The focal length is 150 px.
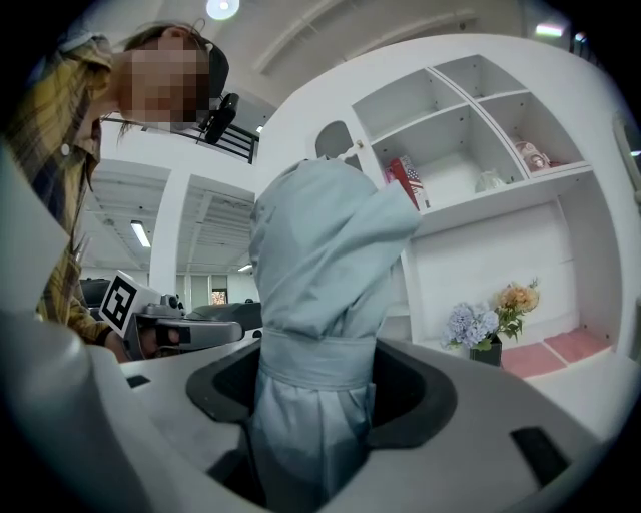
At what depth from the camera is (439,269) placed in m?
0.50

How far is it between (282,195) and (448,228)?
653 mm

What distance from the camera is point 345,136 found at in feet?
1.71

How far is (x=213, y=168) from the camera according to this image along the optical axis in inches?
51.55

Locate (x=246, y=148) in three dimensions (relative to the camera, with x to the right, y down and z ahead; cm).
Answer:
(-116.1, -172.6, 190.0)

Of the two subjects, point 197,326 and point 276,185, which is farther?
point 197,326

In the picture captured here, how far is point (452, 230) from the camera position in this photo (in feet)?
1.55

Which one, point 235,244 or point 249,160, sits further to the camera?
point 235,244

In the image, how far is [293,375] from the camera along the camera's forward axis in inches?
2.21

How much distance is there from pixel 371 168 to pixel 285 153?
4.079 feet

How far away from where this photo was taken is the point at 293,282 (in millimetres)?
64

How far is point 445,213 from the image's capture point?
13.64 inches

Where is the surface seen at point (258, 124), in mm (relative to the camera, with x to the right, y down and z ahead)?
(-1765, -3805, 3237)

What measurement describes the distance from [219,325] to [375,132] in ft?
3.31

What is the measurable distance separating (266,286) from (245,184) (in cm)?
198.5

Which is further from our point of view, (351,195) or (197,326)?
(197,326)

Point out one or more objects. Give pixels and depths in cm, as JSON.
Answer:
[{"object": "umbrella", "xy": [317, 301], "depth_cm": 6.0}]

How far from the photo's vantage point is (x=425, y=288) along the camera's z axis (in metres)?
0.53
